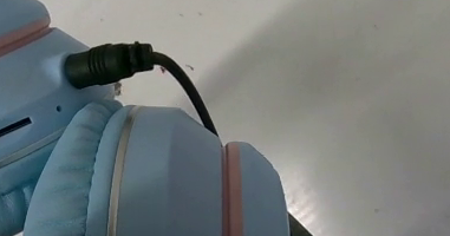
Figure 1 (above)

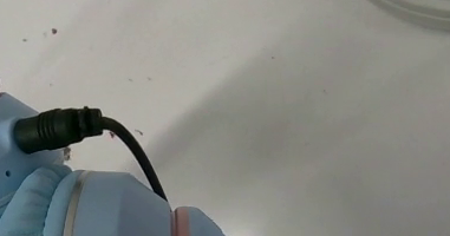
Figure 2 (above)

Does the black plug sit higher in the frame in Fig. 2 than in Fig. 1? no
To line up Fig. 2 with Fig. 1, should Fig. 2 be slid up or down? up
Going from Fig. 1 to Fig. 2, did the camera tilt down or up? up
